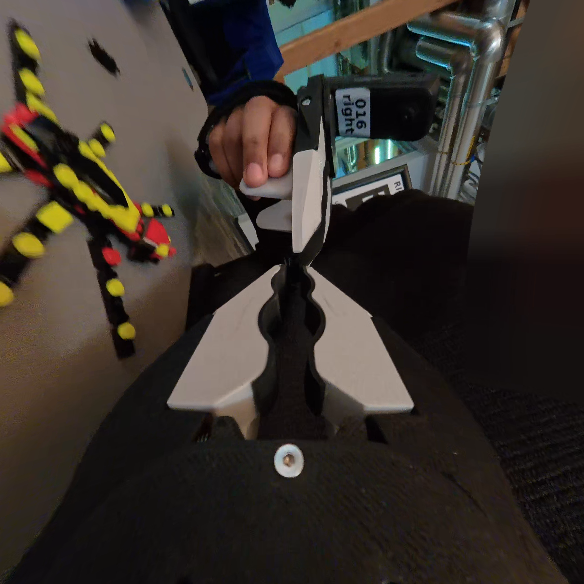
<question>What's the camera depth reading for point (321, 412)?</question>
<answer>around 76 millimetres</answer>
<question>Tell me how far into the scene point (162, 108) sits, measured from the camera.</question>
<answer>around 288 millimetres</answer>
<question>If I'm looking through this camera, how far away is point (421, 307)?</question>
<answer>around 219 millimetres</answer>
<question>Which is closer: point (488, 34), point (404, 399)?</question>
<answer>point (404, 399)</answer>
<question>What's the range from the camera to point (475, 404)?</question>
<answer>around 169 millimetres</answer>
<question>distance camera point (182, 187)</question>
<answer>around 272 millimetres</answer>
